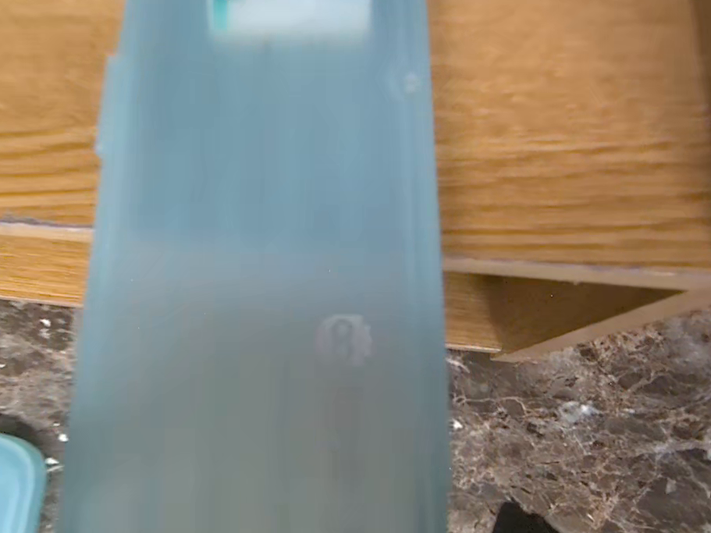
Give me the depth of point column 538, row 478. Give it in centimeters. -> around 28.7 cm
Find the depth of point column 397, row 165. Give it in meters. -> around 0.117 m
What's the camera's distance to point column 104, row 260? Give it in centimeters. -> around 10.9 cm
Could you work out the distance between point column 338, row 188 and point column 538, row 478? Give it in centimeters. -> around 22.1 cm
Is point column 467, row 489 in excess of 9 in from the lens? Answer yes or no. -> yes
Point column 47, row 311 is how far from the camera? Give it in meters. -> around 0.290 m
